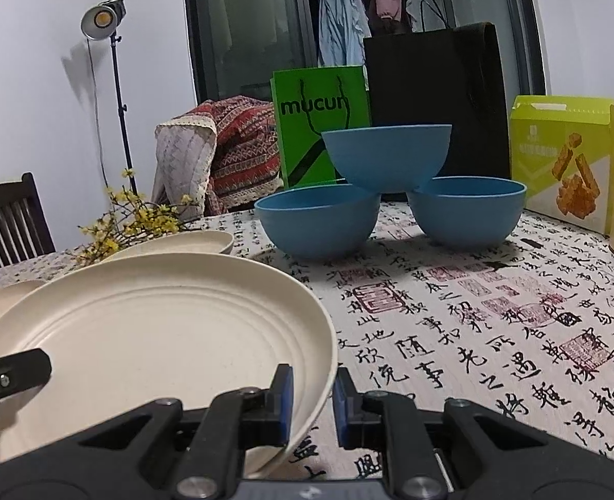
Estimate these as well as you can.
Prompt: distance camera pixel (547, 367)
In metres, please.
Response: 0.21 metres

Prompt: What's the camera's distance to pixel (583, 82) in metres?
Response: 2.27 metres

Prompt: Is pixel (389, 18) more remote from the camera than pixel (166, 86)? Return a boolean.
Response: True

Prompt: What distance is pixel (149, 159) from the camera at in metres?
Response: 1.97 metres

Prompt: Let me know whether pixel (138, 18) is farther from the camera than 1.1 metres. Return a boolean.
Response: True

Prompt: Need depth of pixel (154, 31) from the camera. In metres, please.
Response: 1.81 metres

